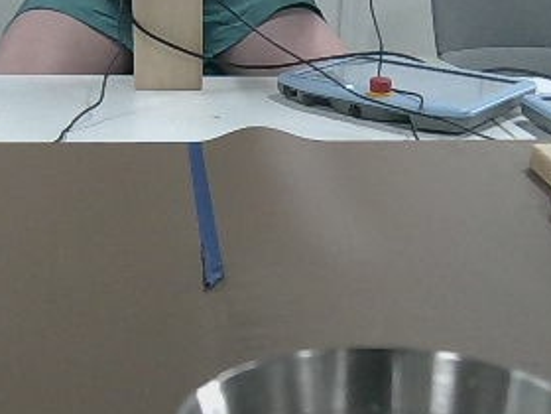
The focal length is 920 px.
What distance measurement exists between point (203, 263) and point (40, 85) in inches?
34.32

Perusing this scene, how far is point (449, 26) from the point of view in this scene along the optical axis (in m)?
2.255

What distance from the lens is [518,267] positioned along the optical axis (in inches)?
19.49

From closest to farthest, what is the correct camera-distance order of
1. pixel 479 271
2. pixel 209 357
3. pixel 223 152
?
pixel 209 357 → pixel 479 271 → pixel 223 152

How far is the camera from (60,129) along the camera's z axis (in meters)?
1.092

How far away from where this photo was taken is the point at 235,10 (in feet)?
5.090

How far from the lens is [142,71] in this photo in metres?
1.274

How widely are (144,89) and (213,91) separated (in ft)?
0.313

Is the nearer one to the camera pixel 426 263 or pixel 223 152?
pixel 426 263

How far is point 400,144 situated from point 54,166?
0.256 m

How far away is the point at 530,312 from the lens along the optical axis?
44.5 centimetres

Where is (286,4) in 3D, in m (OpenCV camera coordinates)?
(0.019, -0.340, 1.548)

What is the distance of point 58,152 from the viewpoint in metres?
0.660

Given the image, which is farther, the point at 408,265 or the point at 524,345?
the point at 408,265

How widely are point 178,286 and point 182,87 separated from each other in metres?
0.853

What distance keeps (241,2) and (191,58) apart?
0.317 m

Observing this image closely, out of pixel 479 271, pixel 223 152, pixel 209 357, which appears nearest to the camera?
pixel 209 357

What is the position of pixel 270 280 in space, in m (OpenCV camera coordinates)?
(-0.002, 0.038, 0.468)

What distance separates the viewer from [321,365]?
26.0 cm

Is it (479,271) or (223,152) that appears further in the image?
(223,152)

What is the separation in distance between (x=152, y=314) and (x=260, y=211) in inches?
5.71

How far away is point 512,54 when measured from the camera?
2293mm

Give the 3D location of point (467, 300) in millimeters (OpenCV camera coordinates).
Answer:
(96, 47, 455)
